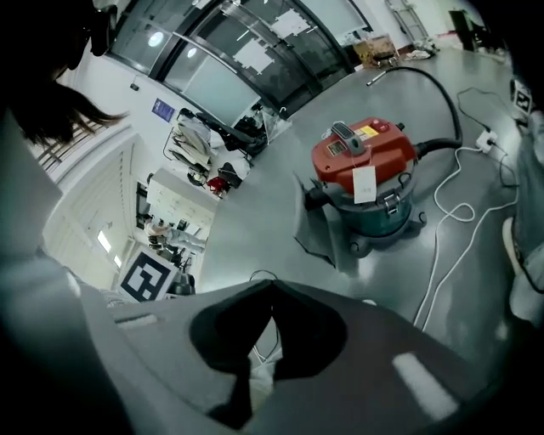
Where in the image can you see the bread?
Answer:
Bread not visible.
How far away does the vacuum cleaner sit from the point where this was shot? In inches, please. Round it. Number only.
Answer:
9
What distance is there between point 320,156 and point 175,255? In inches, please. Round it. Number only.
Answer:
182
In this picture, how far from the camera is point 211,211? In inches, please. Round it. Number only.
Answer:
114
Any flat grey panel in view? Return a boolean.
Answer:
True
